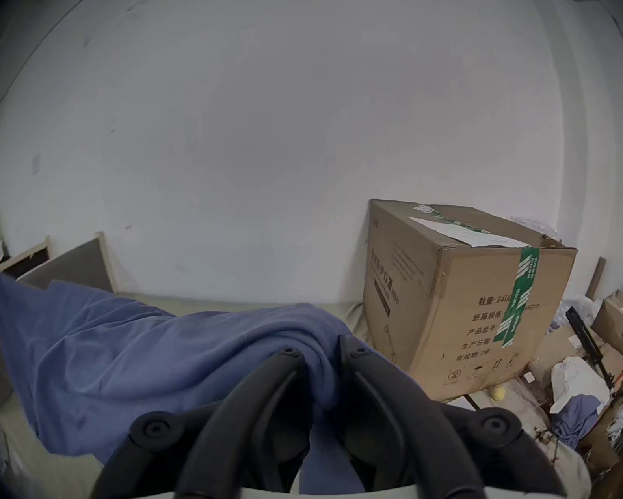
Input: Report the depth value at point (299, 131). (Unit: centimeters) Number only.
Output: 82.5
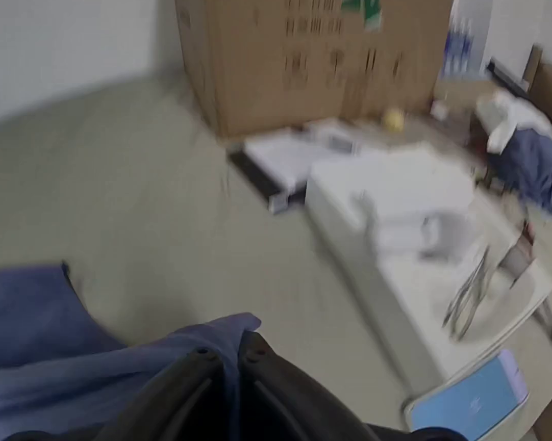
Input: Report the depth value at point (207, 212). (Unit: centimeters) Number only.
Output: 38.2
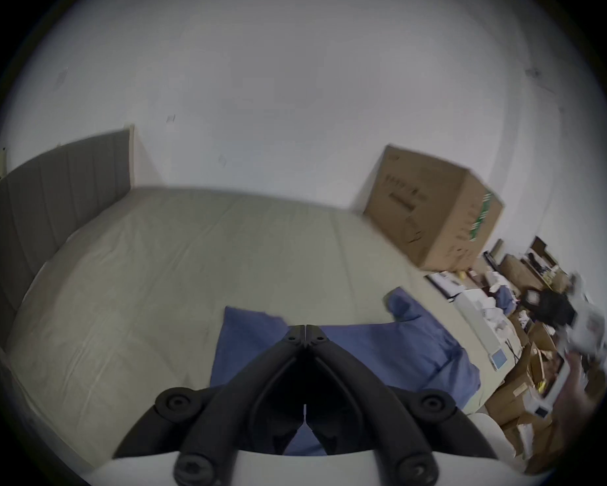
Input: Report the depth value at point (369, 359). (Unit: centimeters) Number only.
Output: 32.4
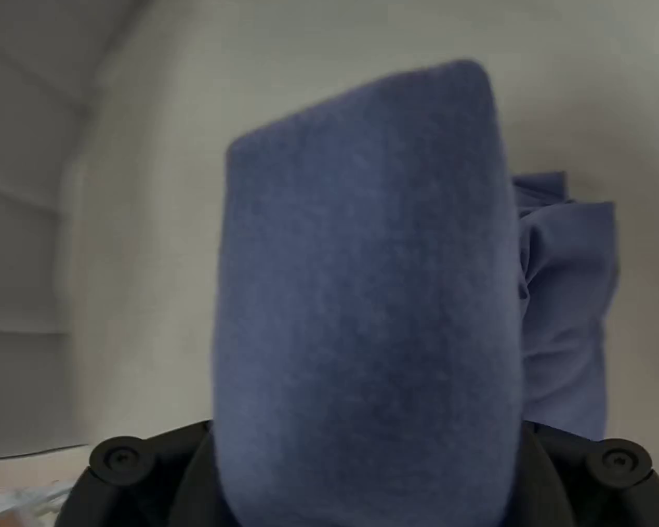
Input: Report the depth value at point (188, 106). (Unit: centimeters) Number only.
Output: 24.5
